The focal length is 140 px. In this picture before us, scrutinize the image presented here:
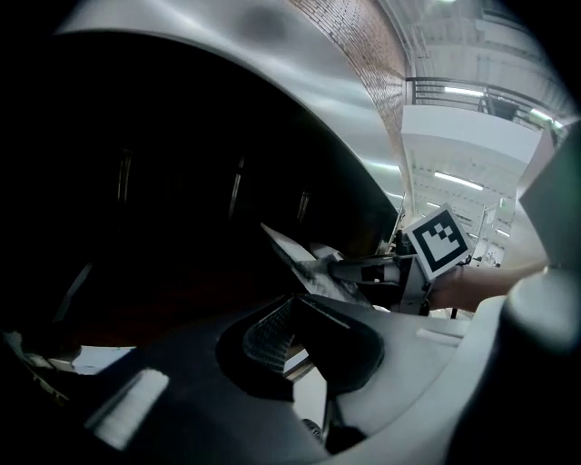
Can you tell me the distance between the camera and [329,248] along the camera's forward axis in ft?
1.532

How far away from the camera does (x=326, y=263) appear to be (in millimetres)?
224

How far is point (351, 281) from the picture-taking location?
17.8 cm

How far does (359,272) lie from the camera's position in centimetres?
16.9

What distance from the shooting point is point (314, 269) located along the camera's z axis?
22.2 centimetres

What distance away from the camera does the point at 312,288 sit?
0.694 feet

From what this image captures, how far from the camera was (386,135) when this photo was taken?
15.3 cm

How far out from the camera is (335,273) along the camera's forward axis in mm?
199

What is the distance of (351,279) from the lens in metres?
0.177
